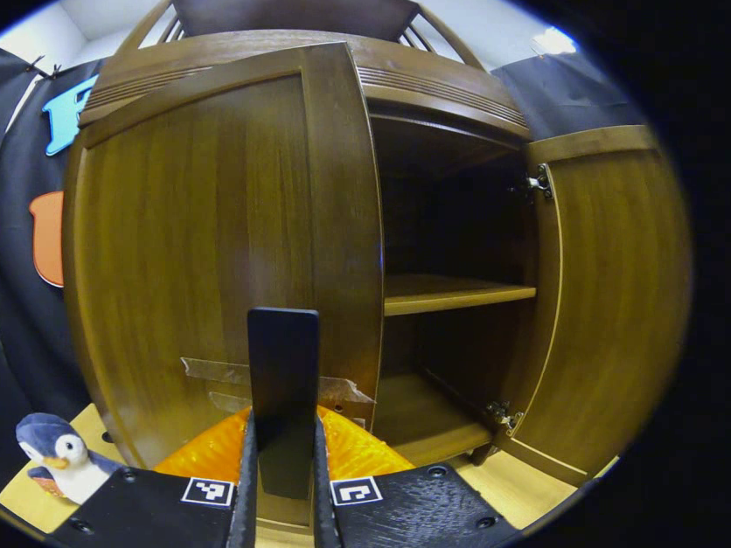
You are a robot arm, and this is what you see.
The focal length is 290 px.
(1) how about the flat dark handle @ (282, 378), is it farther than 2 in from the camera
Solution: yep
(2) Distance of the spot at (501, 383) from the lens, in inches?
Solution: The depth is 13.9 in.
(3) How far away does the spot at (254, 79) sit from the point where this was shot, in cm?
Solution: It's about 12.0 cm away.
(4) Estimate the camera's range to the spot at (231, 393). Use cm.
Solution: It's 14.0 cm away.
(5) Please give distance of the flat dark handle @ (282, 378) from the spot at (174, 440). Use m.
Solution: Straight line: 0.170 m.
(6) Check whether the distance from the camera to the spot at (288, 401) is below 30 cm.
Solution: yep
